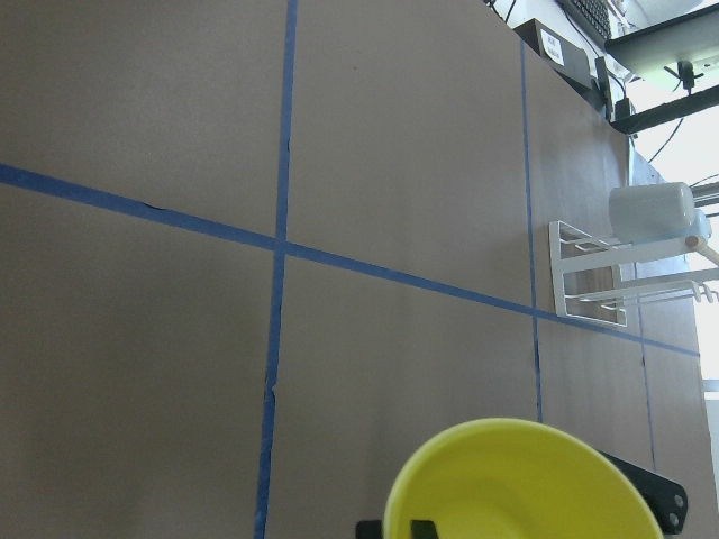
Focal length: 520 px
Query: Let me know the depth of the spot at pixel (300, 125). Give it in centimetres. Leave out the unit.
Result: 41.8
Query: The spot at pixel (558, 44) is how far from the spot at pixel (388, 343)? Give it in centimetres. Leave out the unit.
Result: 77.3
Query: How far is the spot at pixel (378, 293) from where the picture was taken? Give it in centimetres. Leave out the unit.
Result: 45.3
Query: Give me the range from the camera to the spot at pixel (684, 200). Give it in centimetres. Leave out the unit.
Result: 63.5
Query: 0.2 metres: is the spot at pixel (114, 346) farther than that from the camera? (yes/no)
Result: Yes
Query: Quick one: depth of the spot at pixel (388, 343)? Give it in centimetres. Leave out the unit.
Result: 45.3
